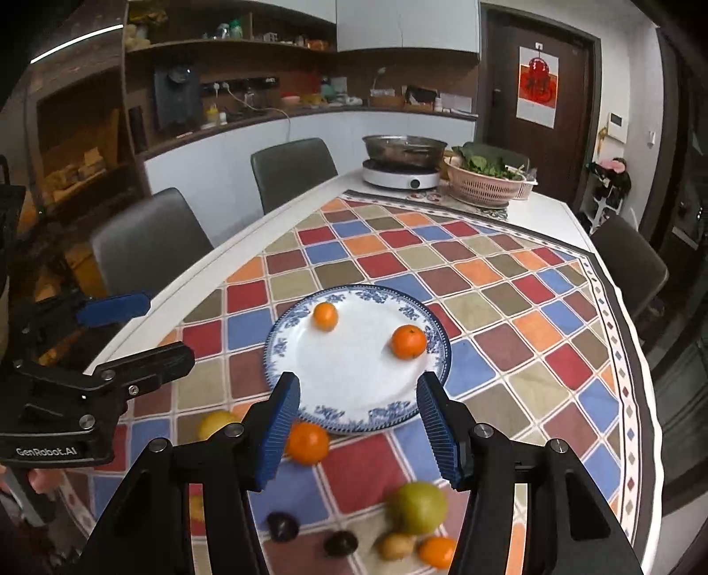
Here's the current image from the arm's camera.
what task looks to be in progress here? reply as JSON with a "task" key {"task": "placing fruit on a plate"}
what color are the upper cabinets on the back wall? The upper cabinets are white.
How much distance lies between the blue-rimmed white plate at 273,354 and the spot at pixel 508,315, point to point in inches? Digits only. 13.0
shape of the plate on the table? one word Round
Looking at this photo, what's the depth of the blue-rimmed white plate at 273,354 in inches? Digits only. 12.0
